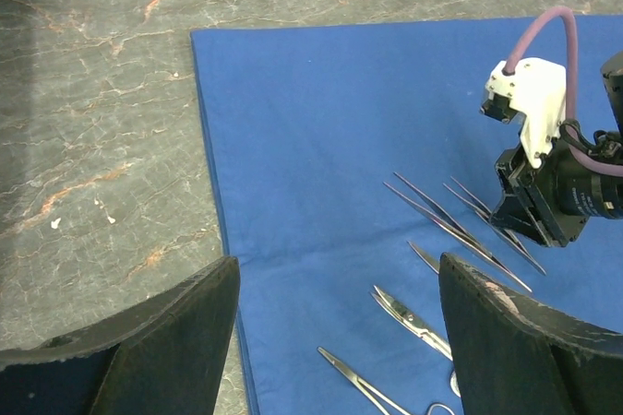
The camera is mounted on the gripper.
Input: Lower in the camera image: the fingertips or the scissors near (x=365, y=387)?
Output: the scissors near (x=365, y=387)
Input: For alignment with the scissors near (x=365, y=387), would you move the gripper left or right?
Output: right
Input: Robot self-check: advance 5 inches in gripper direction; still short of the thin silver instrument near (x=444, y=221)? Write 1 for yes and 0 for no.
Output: 1
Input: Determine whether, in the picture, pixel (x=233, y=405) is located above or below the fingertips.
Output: below
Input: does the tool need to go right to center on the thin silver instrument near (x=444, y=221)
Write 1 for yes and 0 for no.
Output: 1
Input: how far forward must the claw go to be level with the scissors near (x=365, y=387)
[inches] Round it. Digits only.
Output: 1
